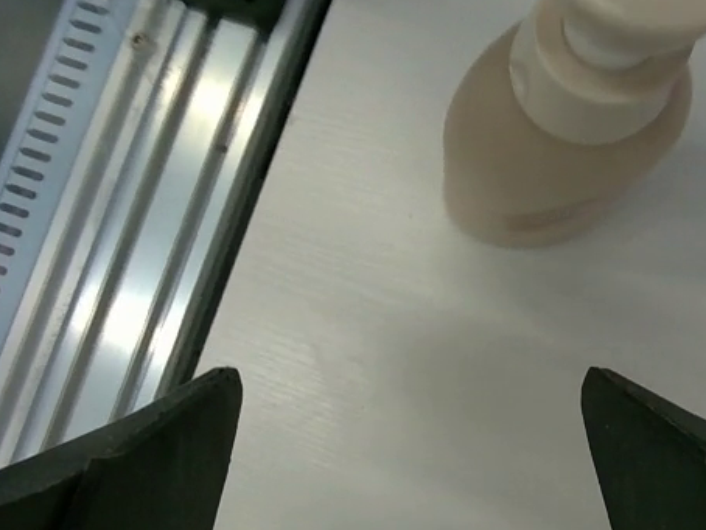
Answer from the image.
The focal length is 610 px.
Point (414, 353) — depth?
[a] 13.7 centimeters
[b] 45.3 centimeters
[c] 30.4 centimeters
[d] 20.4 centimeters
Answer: [c]
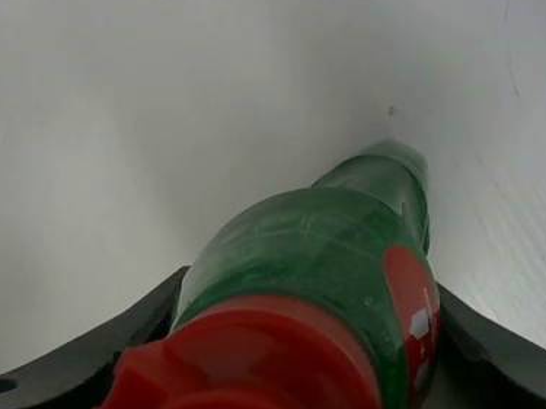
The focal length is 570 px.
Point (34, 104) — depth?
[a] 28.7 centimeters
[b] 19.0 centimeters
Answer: [a]
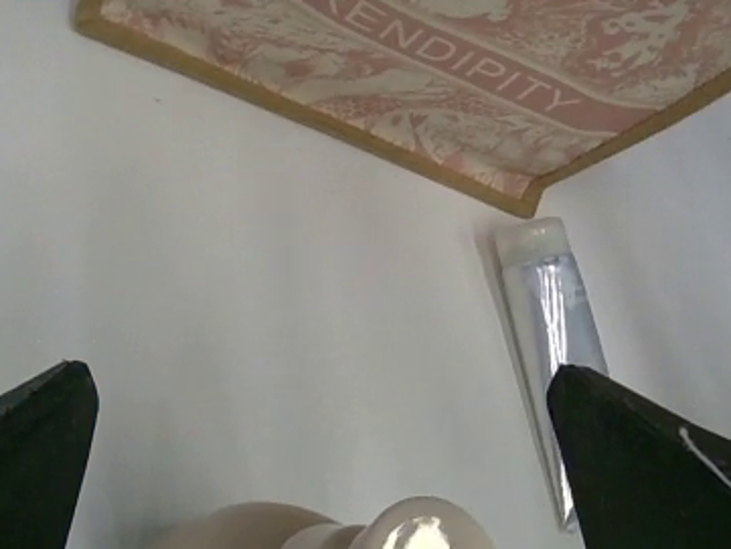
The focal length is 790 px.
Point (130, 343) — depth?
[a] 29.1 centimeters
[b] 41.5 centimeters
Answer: [b]
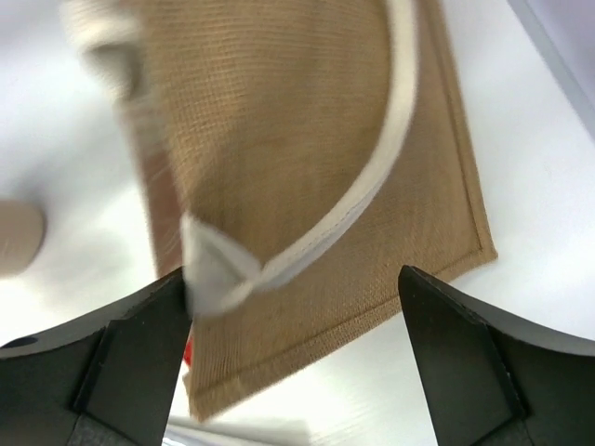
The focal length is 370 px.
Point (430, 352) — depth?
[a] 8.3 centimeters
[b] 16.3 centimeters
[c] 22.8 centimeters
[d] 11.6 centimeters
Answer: [d]
